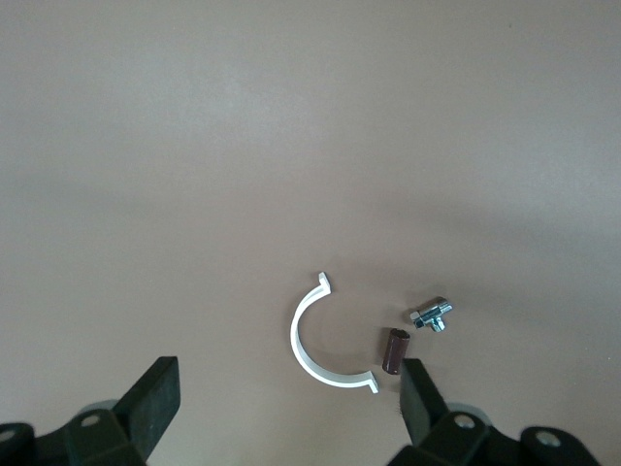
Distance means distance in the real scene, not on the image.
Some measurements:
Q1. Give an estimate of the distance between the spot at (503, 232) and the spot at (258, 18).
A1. ~17.4 in

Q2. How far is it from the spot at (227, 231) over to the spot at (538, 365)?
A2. ~19.9 in

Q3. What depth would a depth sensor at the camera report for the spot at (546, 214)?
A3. ~20.2 in

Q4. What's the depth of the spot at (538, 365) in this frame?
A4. ~22.0 in

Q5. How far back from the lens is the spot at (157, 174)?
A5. ~21.8 in

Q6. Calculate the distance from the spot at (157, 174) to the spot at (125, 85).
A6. ~5.1 in

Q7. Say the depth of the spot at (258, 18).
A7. ~19.6 in

